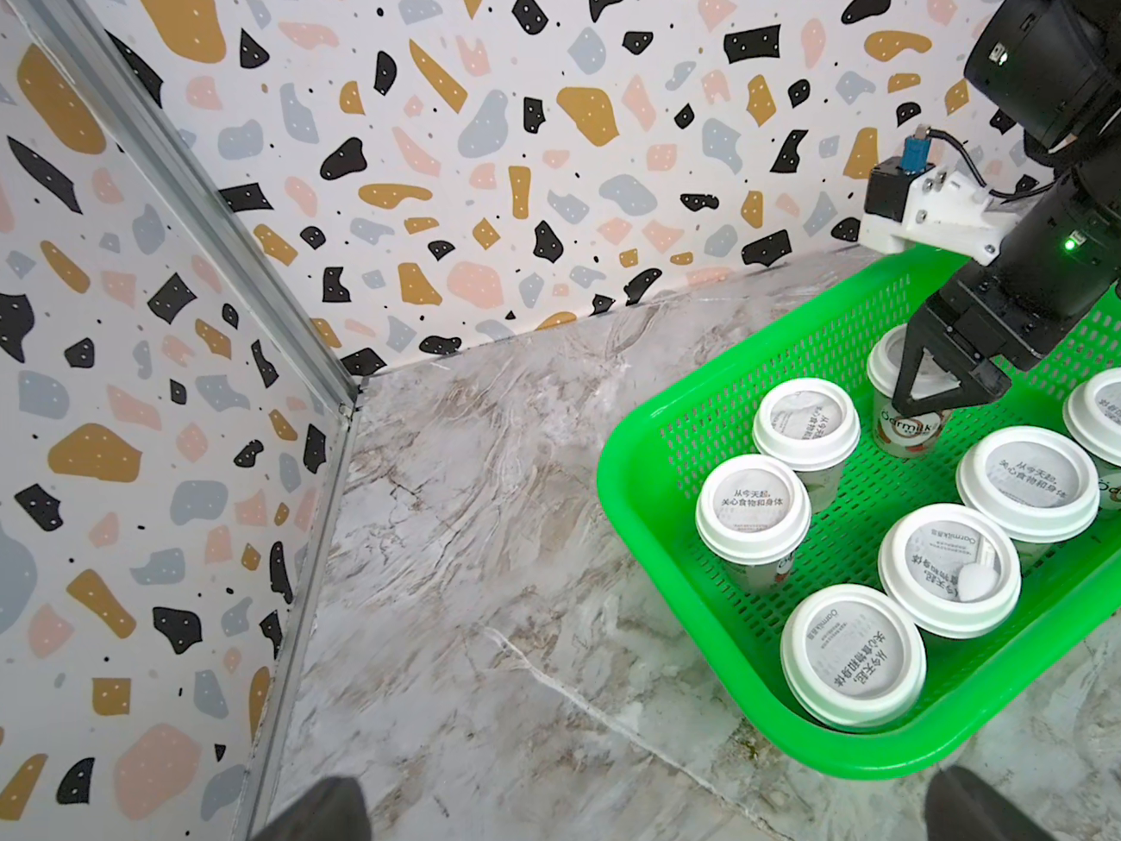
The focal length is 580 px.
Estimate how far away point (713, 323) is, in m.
0.60
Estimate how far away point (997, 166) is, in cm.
65.0
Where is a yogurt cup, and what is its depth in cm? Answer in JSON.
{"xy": [805, 430], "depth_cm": 39.9}
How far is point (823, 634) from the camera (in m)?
0.31
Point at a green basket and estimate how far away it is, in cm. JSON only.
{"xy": [685, 430], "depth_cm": 42.6}
